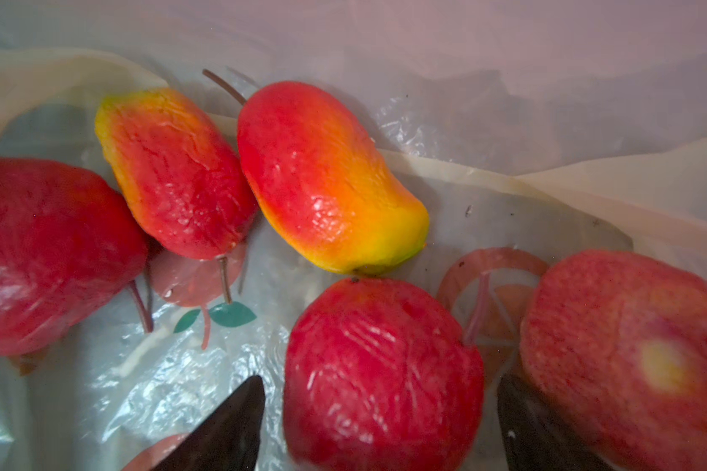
The red-yellow oval fruit at x=177, y=175 is at a depth of 9.9 cm.
The round red fruit at x=383, y=350 is at a depth of 7.4 cm.
The dark red fruit at x=53, y=253 is at a depth of 9.0 cm.
The pinkish fruit at x=641, y=359 is at a depth of 7.4 cm.
The arm's lateral step to align the jaws with the dark red fruit at x=53, y=253 is 10.4 cm left.
In the tool frame, the up-or-down offset from the tool line to the red-yellow oval fruit at x=177, y=175 is 5.8 cm up.
